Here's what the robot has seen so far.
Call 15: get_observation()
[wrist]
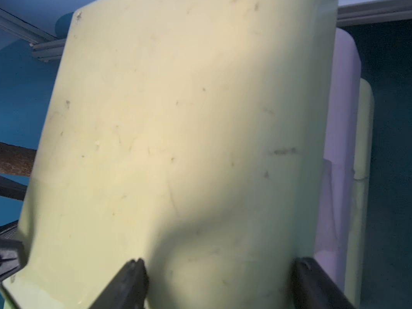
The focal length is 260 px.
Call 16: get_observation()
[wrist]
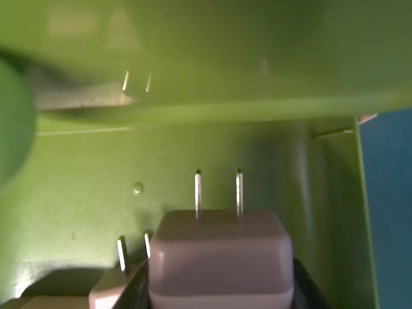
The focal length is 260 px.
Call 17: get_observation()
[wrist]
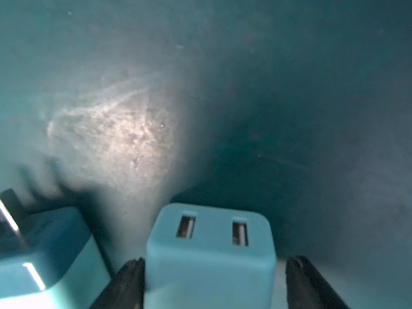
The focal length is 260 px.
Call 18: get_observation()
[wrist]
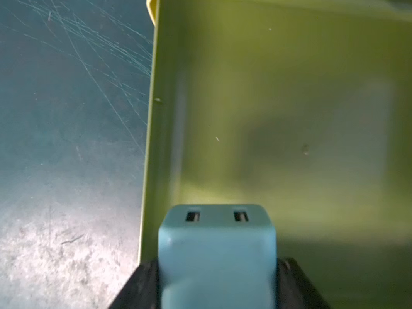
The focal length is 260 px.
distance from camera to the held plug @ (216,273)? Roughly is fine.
3 inches.
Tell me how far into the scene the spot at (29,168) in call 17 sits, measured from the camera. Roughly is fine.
4 inches.
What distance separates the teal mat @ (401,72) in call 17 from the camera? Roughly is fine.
3 inches.
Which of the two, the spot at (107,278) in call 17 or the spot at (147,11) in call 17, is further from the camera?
The spot at (107,278) in call 17.
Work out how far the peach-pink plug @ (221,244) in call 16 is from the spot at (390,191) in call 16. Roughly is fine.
8 inches.
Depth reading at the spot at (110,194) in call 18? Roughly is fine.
7 inches.
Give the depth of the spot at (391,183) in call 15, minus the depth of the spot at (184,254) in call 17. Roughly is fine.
7 inches.
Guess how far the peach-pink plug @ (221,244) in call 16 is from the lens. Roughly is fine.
3 inches.
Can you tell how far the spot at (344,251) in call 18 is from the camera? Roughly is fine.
7 inches.
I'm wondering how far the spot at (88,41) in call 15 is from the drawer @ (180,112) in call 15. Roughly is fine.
4 inches.
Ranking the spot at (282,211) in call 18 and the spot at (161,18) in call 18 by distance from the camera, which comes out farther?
The spot at (282,211) in call 18.
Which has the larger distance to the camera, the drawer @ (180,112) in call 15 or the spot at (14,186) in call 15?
The spot at (14,186) in call 15.
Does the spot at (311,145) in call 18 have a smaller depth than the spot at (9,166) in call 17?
Nope.
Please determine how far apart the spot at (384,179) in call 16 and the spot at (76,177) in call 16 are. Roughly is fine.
9 inches.
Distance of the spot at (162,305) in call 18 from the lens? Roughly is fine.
3 inches.
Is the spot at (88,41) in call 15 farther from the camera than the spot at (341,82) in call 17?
Yep.
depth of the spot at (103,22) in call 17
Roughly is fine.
3 inches.
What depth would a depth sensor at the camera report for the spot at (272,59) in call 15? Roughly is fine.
4 inches.
